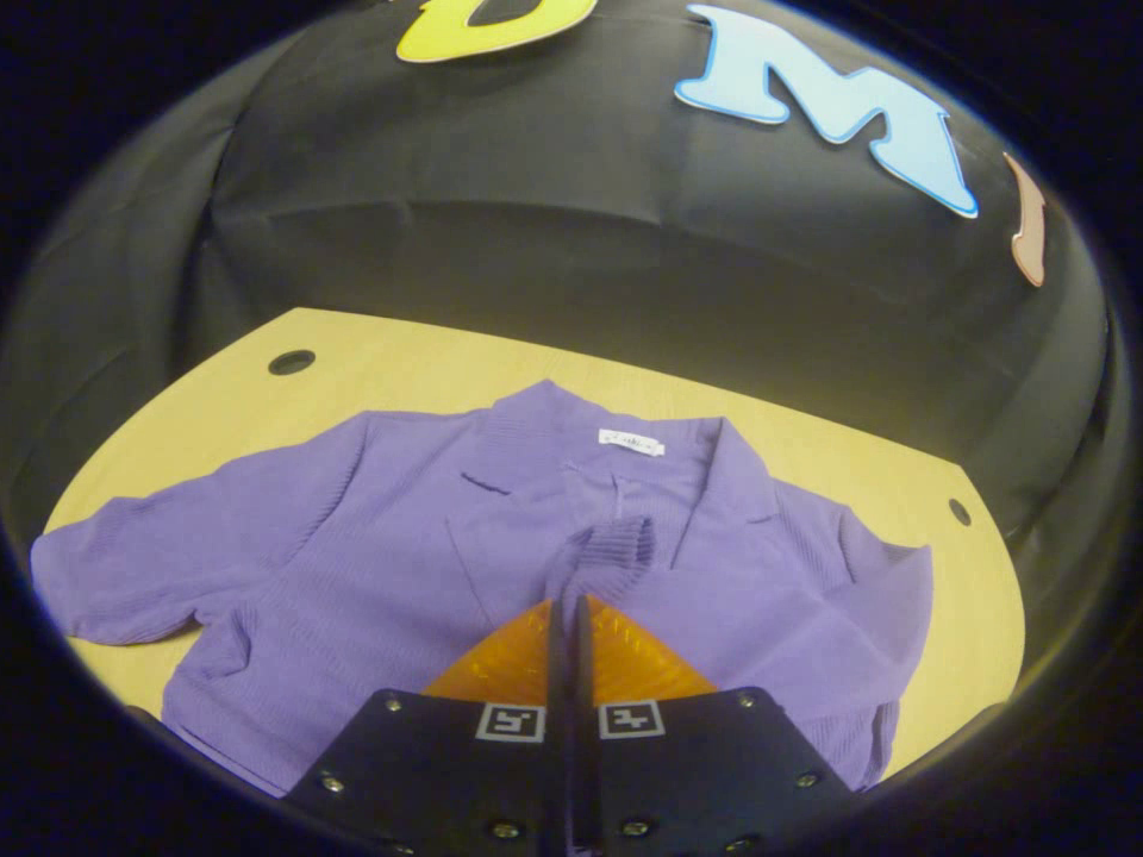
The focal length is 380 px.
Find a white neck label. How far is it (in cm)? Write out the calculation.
Pixel: (630, 442)
Edges: (598, 434), (664, 450)
Apparent span = √((664 − 598)² + (450 − 434)²) = 68 px
True span ≈ 5.3 cm
Depth = focal length × true span / apparent span = 380 × 5.3 / 68 = 29.6 cm
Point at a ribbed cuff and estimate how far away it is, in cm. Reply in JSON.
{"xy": [612, 557], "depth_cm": 17.6}
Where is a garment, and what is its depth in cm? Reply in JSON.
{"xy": [374, 560], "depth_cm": 17.4}
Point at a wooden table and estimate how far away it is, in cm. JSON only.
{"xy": [874, 476], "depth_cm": 31.6}
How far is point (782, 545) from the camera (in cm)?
22.0
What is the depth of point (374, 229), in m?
0.34
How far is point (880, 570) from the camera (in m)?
0.20
